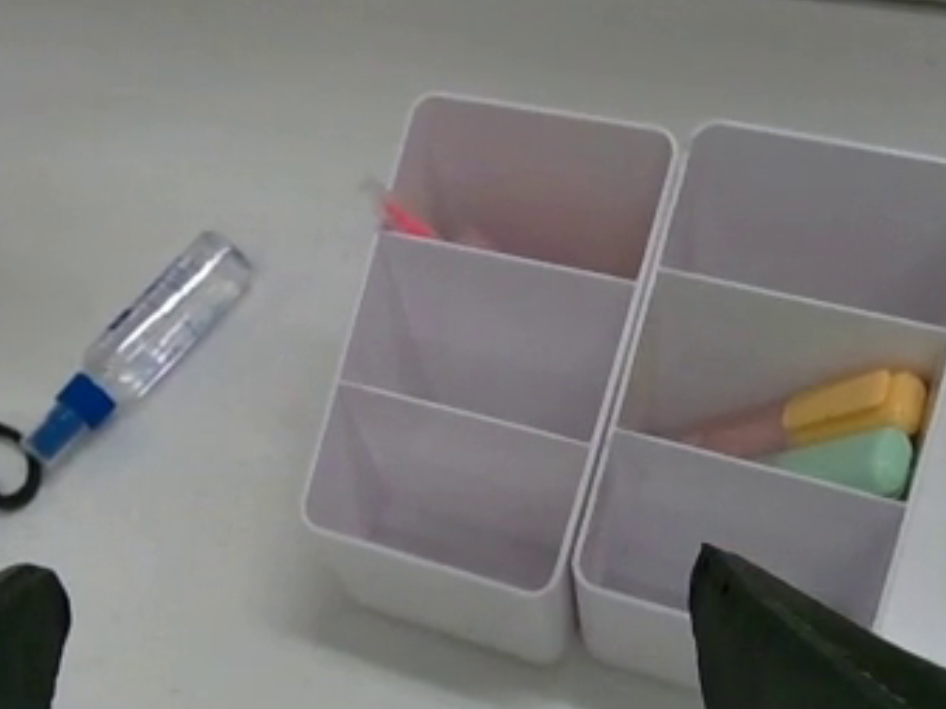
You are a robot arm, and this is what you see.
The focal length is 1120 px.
Q: What's the horizontal offset of the bottle at pixel (204, 282) from the tool tip in this view? No need to be exact.
A: 4 inches to the left
Q: How far must the arm move sideways so the gripper is aligned with the white organiser at pixel (629, 310)? No need to be exact.
A: 3 inches to the right
Q: distance from camera to the white organiser at pixel (629, 310)? No need to be exact.
A: 14 inches
